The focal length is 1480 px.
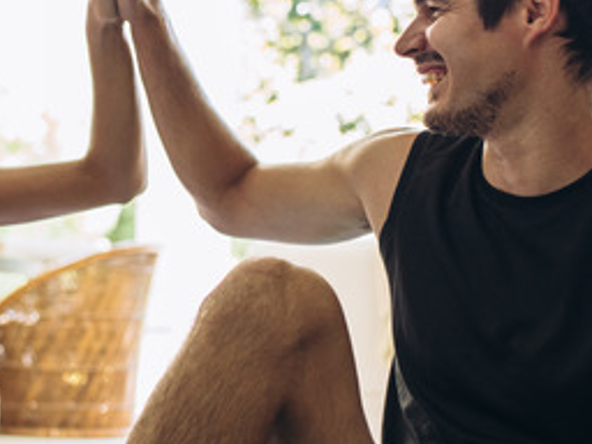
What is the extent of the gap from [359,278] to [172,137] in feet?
5.76

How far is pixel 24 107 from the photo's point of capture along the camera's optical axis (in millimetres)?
7068

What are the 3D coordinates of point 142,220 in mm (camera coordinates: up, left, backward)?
(7, 717, -6907)

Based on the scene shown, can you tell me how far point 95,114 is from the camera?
6.38 feet

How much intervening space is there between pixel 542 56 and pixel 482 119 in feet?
0.30

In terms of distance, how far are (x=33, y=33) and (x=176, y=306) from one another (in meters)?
1.52

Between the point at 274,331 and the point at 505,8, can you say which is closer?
the point at 274,331

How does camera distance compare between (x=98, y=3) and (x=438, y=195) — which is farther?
(x=98, y=3)

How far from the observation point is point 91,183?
76.5 inches

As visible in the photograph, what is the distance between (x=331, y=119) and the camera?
21.0 ft

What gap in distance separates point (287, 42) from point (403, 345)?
5.05 metres

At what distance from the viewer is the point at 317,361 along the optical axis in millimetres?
1299

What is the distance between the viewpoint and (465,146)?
1639 millimetres

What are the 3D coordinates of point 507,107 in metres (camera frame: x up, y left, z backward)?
(0.11, -0.21, -1.54)

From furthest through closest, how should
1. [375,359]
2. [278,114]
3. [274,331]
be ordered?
[278,114] > [375,359] > [274,331]

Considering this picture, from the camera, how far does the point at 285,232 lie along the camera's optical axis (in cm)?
179

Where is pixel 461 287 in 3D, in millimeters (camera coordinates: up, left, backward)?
(-66, -163, -1502)

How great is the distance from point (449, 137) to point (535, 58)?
154 mm

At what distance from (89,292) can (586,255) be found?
13.5 ft

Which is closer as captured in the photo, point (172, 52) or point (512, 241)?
point (512, 241)

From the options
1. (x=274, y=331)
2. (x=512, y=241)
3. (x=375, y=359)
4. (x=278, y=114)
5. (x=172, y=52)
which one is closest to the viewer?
(x=274, y=331)

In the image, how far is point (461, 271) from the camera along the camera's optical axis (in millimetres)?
1511

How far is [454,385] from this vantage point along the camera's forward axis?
4.90ft
